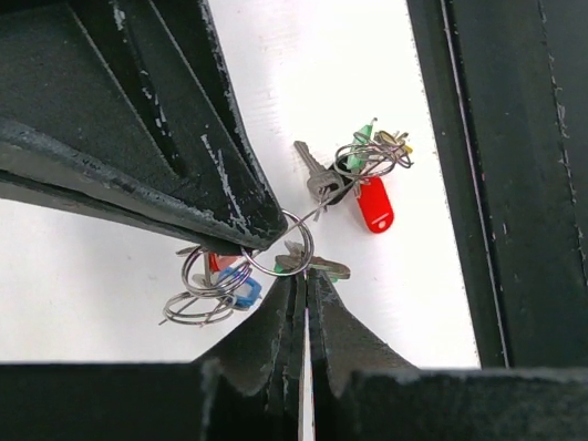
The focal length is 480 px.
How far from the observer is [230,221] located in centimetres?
12.9

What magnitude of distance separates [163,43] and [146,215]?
1.73 inches

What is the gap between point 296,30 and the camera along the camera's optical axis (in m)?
0.344

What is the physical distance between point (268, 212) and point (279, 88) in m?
0.230

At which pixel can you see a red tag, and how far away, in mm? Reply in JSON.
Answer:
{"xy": [374, 204], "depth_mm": 344}

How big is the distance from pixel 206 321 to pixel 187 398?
345 mm

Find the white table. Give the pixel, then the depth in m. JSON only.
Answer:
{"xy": [336, 62], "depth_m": 0.344}

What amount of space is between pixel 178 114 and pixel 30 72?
34mm

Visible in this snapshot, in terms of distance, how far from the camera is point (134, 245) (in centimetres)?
36.9

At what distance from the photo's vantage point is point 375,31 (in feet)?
1.116

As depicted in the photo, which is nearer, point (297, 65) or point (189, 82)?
point (189, 82)

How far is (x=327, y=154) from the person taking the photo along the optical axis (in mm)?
351

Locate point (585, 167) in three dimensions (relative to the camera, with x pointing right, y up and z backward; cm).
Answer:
(21.2, 3.8, -33.9)

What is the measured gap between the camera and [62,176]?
10.0cm

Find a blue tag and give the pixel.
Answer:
(243,287)

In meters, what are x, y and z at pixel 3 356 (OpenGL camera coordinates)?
(-0.229, -0.107, -0.385)

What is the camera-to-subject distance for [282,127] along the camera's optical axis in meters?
0.352

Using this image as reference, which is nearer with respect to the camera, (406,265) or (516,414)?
(516,414)

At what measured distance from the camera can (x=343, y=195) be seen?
352 millimetres

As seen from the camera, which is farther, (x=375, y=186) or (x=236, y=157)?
(x=375, y=186)
